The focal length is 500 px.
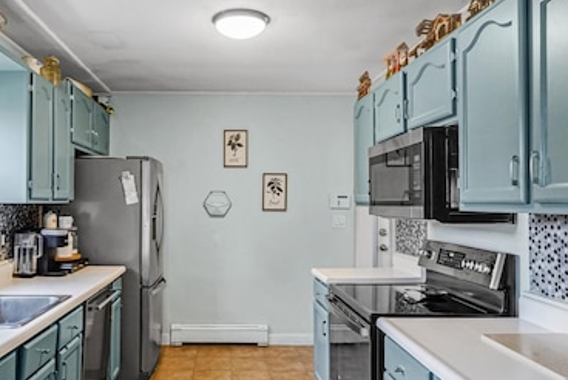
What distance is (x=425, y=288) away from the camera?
290 centimetres

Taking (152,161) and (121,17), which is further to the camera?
(152,161)

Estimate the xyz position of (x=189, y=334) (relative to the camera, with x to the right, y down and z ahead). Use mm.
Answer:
(-880, 1329, 4525)

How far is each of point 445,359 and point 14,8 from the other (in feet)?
8.54

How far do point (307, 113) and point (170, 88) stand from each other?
129 cm

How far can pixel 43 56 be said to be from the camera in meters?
3.47

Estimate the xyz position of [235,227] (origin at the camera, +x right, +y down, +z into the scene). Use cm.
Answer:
(-46, 35, 464)

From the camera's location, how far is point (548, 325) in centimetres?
203

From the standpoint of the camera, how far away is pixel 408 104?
8.75 ft

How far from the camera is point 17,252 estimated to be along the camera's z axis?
3049 mm

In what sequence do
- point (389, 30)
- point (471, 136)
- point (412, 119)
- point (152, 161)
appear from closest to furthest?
point (471, 136) < point (412, 119) < point (389, 30) < point (152, 161)

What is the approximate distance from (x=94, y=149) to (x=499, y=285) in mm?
3082

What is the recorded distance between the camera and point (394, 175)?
257 centimetres

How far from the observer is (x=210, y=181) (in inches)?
182

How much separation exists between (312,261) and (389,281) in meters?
1.68

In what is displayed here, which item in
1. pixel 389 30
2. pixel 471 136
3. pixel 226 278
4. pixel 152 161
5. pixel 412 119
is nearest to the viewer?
pixel 471 136

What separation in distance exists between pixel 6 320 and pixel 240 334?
254 cm

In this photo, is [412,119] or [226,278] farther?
[226,278]

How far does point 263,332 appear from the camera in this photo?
4605 millimetres

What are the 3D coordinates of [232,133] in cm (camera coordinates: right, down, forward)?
(-49, -52, 465)

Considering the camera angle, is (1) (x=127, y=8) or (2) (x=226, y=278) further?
(2) (x=226, y=278)

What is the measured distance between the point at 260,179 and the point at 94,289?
2.18 metres

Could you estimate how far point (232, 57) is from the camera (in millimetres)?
3575
